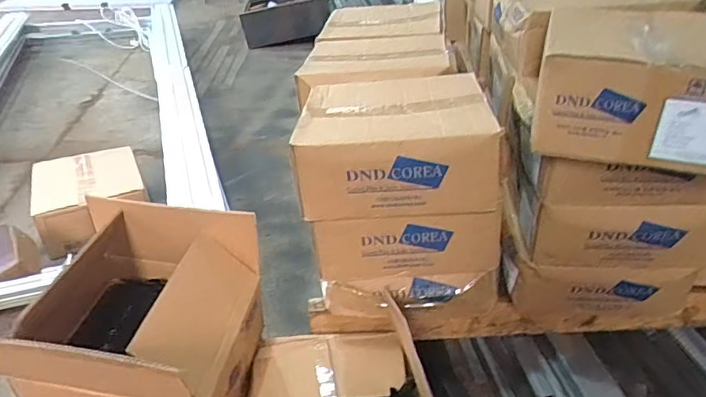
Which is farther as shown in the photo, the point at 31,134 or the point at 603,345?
the point at 31,134

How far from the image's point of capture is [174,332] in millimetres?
739

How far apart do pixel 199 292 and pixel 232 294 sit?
6.7 cm

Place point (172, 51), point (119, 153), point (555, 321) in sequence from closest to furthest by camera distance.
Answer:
1. point (555, 321)
2. point (119, 153)
3. point (172, 51)

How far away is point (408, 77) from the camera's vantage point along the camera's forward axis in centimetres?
98.0

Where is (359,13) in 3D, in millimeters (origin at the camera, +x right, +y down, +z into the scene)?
(18, -507, 1419)

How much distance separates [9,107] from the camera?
7.273 ft

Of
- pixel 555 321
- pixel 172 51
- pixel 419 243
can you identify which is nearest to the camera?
pixel 419 243

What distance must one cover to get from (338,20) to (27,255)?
0.966 meters

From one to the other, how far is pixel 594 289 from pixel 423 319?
316 mm

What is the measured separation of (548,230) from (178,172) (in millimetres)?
925

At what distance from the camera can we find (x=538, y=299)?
38.11 inches

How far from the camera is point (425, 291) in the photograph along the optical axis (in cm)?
91.3

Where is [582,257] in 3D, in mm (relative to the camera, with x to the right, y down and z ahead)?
(410, 106, 926)

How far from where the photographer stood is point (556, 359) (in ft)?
3.352

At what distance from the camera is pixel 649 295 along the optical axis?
3.010ft

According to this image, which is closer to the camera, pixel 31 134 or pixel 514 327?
pixel 514 327

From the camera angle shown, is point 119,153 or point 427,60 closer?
point 427,60

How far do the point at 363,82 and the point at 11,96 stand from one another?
2044 millimetres

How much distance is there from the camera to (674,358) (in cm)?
105.5

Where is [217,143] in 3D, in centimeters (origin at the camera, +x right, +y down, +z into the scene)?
(-51.9, -21.0, 197.7)

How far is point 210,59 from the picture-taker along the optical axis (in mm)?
2691

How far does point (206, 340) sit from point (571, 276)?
0.619 meters
